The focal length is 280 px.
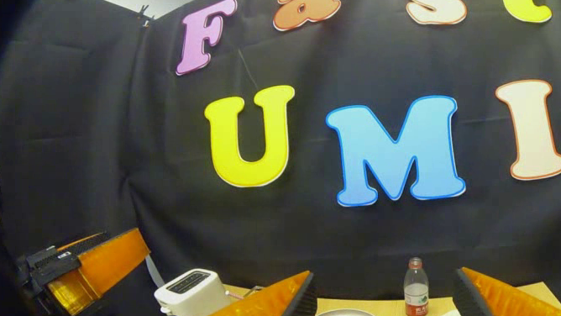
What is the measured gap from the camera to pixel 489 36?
496mm

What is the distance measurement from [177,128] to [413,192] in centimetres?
78.6

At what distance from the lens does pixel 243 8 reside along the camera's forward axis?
0.843m

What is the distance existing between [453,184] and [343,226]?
0.320m

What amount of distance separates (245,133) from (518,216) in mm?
817

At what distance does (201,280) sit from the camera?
0.648m

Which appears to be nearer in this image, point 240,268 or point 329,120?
point 329,120

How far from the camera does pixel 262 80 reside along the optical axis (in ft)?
2.595

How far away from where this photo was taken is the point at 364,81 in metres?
0.658

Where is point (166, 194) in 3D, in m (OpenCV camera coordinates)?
(-0.415, 0.135, 0.885)

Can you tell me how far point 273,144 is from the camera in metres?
0.763

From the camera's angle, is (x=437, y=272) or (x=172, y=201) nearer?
(x=437, y=272)

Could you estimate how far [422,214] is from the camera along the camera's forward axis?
59.4cm

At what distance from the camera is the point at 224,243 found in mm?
848

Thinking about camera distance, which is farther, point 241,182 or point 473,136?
point 241,182

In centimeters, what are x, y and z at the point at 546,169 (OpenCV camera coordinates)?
(64.6, 2.9, 42.1)

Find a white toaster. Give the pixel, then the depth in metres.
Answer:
(191, 292), 0.578 metres

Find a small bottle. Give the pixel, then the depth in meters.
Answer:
(416,302), 0.495 meters

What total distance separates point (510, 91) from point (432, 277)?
2.041ft
